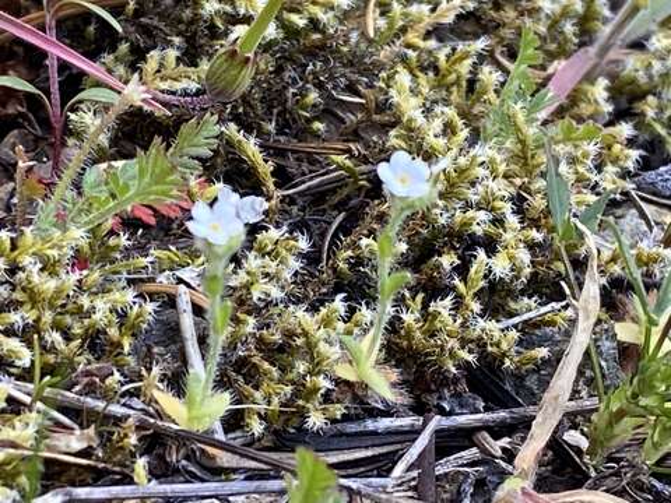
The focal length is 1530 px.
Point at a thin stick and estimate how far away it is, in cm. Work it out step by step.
Location: (456, 421)
Opposite edges: (322, 432), (596, 407)
Span in pixels = sqrt((596 - 322)^2 + (432 - 407)^2) = 275 px
True span ≈ 4.4 cm
Distance from the camera = focal length * true span / span in pixels = 1530 * 4.4 / 275 = 24.5 cm
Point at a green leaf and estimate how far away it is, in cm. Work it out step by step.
Location: (558, 199)
Opposite edges: (548, 144), (566, 239)
Span in pixels = sqrt((566 - 548)^2 + (239 - 144)^2) = 97 px
True span ≈ 1.6 cm
Distance from the camera = focal length * true span / span in pixels = 1530 * 1.6 / 97 = 25.2 cm
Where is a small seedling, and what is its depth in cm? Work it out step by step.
Location: (403, 204)
Opposite edges: (361, 380), (411, 157)
Span in pixels = sqrt((411 - 361)^2 + (380 - 157)^2) = 229 px
True span ≈ 3.4 cm
Distance from the camera = focal length * true span / span in pixels = 1530 * 3.4 / 229 = 22.7 cm
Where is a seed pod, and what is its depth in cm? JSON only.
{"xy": [229, 74], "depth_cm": 25.4}
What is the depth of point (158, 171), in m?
0.236
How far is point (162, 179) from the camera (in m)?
0.236
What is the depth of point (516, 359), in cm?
25.3
